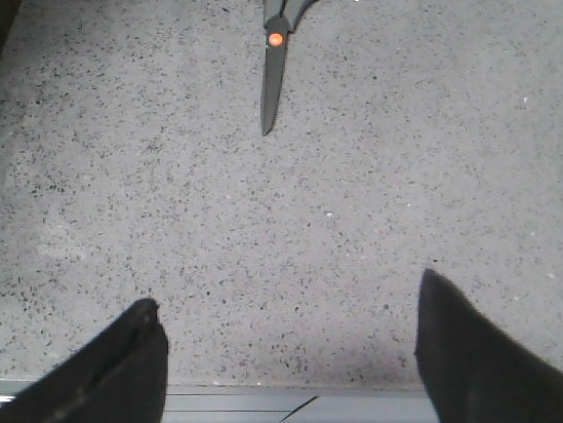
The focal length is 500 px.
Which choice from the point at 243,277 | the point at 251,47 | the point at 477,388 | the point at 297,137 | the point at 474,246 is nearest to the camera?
the point at 477,388

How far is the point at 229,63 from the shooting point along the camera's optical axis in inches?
14.21

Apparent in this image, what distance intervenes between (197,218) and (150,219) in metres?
0.028

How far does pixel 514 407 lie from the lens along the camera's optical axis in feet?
0.243

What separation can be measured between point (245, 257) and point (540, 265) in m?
0.183

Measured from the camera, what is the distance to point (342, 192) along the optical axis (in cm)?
32.5

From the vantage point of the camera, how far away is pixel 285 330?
0.284 meters

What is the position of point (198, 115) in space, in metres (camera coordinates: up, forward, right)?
(0.065, 0.339, -0.056)

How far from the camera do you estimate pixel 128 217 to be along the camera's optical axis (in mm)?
303

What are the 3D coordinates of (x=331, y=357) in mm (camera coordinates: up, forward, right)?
(-80, 280, 28)

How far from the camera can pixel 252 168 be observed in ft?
1.068

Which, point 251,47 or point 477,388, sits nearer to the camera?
point 477,388

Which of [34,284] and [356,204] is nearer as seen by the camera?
[34,284]

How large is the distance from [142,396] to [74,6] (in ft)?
1.146

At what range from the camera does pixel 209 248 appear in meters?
0.300

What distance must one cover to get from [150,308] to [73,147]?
0.801 ft

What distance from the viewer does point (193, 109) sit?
0.341 metres

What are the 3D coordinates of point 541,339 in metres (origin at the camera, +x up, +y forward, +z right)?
(-0.074, 0.296, 0.151)

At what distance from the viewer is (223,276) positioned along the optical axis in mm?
294

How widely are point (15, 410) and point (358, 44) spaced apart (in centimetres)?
35.8

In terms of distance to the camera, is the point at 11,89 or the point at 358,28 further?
the point at 358,28

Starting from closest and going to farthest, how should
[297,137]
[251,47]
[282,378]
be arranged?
1. [282,378]
2. [297,137]
3. [251,47]

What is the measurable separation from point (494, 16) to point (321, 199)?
0.755 ft
